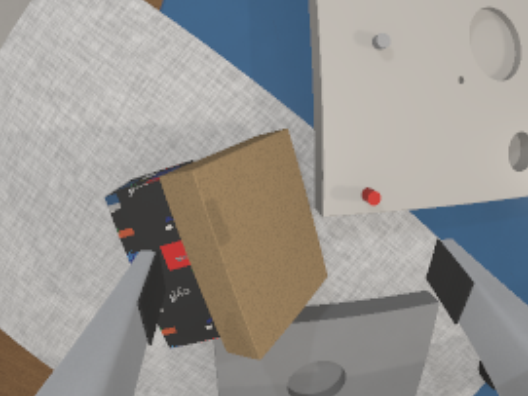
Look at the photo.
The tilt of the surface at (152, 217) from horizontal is 0 deg.
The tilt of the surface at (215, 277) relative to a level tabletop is 39 deg.
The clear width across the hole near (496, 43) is 2.0 inches.
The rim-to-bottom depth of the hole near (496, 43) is 0.3 inches.
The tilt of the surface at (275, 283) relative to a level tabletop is 51 deg.
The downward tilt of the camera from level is 76 deg.
